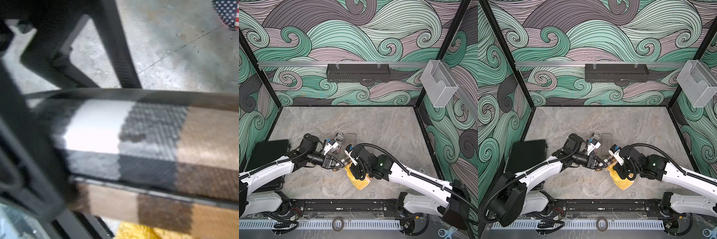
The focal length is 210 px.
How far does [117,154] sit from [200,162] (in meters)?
0.024

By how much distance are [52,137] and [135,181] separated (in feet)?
0.096

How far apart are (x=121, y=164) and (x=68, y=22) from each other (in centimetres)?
8.6

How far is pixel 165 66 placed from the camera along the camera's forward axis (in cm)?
26.6

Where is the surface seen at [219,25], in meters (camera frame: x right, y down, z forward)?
(0.120, -0.107, 0.242)

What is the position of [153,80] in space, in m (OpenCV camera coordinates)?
(0.044, -0.045, 0.270)

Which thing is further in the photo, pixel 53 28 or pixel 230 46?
pixel 230 46

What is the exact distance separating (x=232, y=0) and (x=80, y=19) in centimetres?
17.8

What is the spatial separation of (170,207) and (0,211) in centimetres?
34.0

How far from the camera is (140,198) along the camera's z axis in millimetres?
63

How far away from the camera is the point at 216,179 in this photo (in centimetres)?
5.0

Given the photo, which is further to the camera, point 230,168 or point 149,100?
point 149,100

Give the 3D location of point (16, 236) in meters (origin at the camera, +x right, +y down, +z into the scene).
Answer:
(-0.122, 0.139, 0.325)

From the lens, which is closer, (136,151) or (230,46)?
(136,151)

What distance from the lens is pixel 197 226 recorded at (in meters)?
0.056

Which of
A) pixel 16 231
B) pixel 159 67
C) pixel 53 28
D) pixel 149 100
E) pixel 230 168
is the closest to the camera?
pixel 230 168

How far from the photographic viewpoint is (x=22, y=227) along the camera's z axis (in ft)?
1.059

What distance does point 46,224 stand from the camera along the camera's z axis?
0.307m

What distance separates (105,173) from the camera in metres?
0.068

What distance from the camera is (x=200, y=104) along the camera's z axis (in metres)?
0.059

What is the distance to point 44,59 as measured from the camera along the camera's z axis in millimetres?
136

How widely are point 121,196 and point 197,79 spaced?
21.0 cm

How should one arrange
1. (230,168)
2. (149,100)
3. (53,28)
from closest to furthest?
(230,168), (149,100), (53,28)
